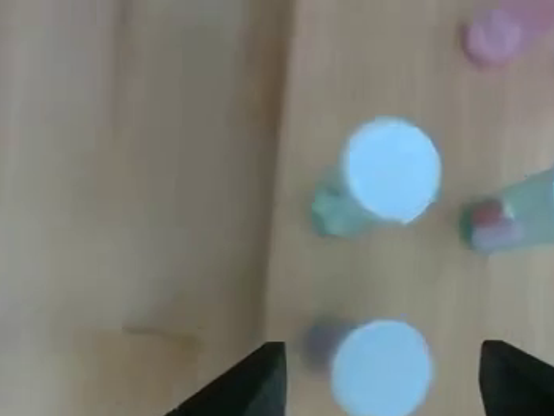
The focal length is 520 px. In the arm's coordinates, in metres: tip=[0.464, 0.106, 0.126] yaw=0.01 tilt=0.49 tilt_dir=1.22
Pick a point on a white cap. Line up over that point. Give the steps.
White cap: pixel (382, 369)
Spot straight below the gripper: (372, 362)
Gap right in the image ≈ 0.003 m
Gap up in the image ≈ -0.002 m
Image right, in the arm's axes = (cos(yaw), sin(yaw)) = (cos(0.01), sin(0.01)) = (1.000, 0.010)
Image up, in the arm's axes = (-sin(yaw), cos(yaw)) = (-0.010, 1.000)
Move = gap right · image right + gap up · image up = 0.003 · (1.000, 0.010) + (-0.002) · (-0.010, 1.000) = (0.003, -0.002) m
Target = tip + move = (0.464, 0.106) + (0.003, -0.002) = (0.467, 0.104) m
Distance to move = √(0.003² + (-0.002)²) = 0.004 m
Lined up to begin with (within 0.02 m)? 0.004 < 0.02, so yes
